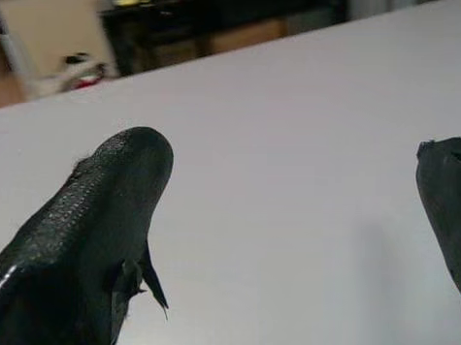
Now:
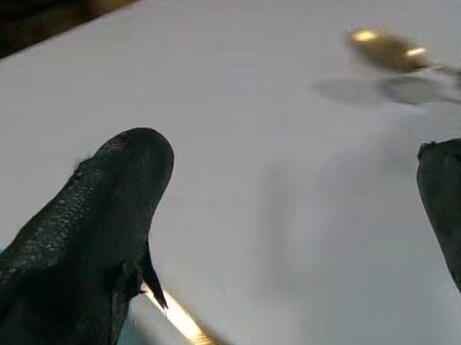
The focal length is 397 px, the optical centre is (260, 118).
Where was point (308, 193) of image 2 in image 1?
[240, 286]
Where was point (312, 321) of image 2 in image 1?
out of view
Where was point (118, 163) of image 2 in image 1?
on the gripper
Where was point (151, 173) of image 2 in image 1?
on the gripper
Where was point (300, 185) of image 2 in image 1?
[238, 276]
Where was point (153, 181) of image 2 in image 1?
on the gripper
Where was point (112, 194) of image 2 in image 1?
on the gripper
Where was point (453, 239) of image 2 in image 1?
on the gripper
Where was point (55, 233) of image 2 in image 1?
on the gripper
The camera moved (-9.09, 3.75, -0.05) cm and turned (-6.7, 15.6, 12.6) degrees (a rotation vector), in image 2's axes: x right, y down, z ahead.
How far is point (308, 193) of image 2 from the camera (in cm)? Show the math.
Match in image 1: (240, 286)
Lens distortion: small
Corrected for the turn = (240, 286) rotated by (6.7, -15.6, -12.6) degrees = (164, 251)
Disparity in x = 164 - 308 = -144 px
Pixels from centre = 164 - 260 = -96 px
Depth = (focal length * move right - pixels from centre * move ahead) / disparity = (397 * (-9.09) - (-96) * (-0.05)) / (-144) = (-3608.73 - 4.8) / (-144) = -3613.53 / (-144) = 25.1 cm
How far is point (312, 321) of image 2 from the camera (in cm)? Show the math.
Match in image 1: out of view, so can't triangulate
Depth ≈ 18.5 cm
